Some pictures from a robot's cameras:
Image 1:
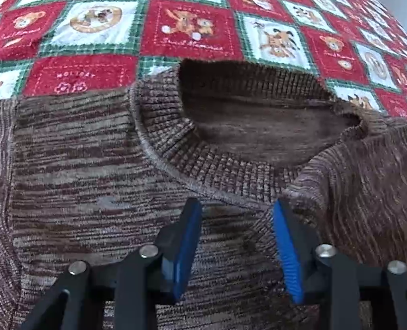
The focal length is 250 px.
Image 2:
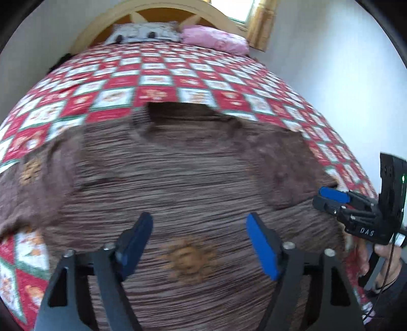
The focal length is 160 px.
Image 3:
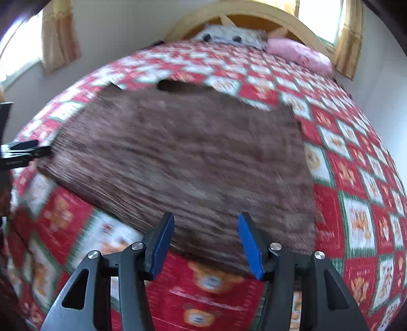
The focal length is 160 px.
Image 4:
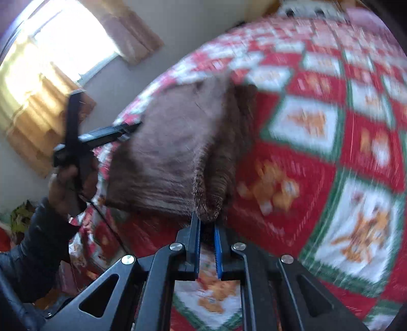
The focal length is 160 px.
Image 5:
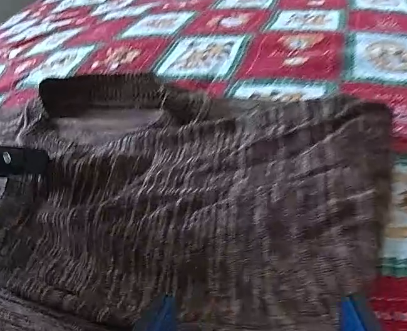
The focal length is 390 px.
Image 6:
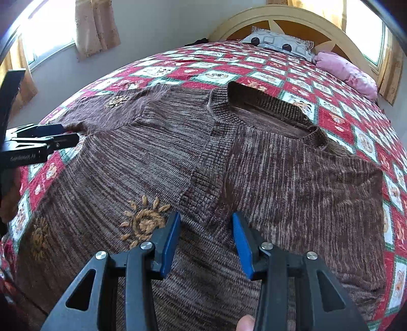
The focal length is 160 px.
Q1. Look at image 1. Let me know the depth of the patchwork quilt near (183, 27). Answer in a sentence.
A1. The depth at the patchwork quilt near (183, 27) is 20.2 centimetres.

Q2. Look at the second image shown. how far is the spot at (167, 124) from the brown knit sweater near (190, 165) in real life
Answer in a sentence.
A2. The real-world distance between the brown knit sweater near (190, 165) and the spot at (167, 124) is approximately 9.3 centimetres.

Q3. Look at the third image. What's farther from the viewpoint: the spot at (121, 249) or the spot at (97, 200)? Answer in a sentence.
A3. Of the spot at (121, 249) and the spot at (97, 200), the one sitting further away is the spot at (97, 200).

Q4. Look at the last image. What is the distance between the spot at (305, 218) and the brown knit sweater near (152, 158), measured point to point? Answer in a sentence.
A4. The spot at (305, 218) and the brown knit sweater near (152, 158) sit about 16.2 centimetres from each other.

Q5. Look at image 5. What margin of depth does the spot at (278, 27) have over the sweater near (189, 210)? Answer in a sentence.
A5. From the viewpoint, the spot at (278, 27) is farther than the sweater near (189, 210) by approximately 20.1 centimetres.

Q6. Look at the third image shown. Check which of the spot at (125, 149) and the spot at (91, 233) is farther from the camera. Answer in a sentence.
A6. When the spot at (125, 149) and the spot at (91, 233) are compared by camera distance, the farther is the spot at (125, 149).

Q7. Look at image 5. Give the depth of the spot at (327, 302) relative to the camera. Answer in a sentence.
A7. The distance from the camera to the spot at (327, 302) is 14.0 centimetres.

